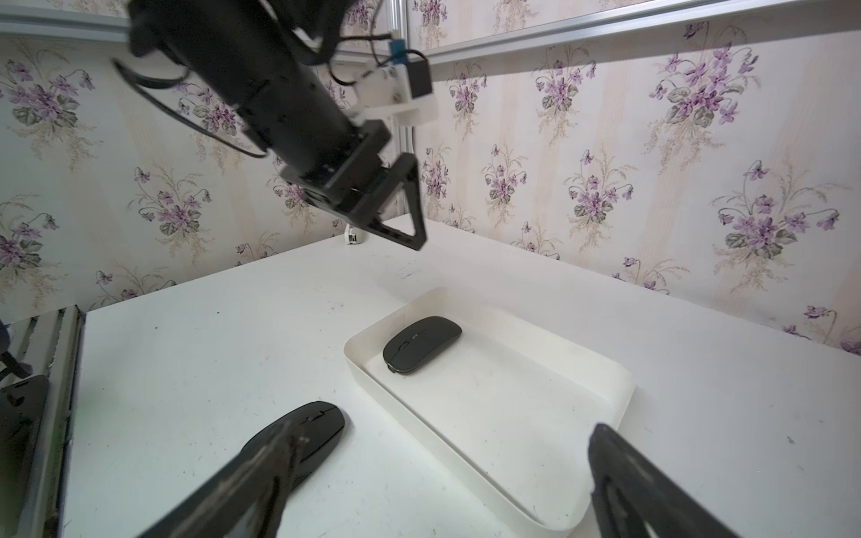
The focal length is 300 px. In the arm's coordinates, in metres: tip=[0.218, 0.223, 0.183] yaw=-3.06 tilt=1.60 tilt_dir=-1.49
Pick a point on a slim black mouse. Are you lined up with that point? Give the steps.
Slim black mouse: pixel (419, 342)
Spot straight below the gripper: below the image
Offset right in the image ~ -0.023 m
Offset up in the image ~ 0.244 m
Image right, in the arm's axes = (cos(yaw), sin(yaw)) = (cos(-3.06), sin(-3.06)) = (-0.997, -0.082)
Image up, in the arm's axes = (-sin(yaw), cos(yaw)) = (0.082, -0.997)
Move = offset right * image right + offset up * image up = -0.023 * (-0.997, -0.082) + 0.244 * (0.082, -0.997) = (0.043, -0.241) m
New position = tip + move = (0.218, 0.223) + (0.043, -0.241) = (0.261, -0.018) m
Length of the move = sqrt(0.043**2 + (-0.241)**2) = 0.245 m
Lined up (within 0.02 m)? 0.245 >= 0.02, so no
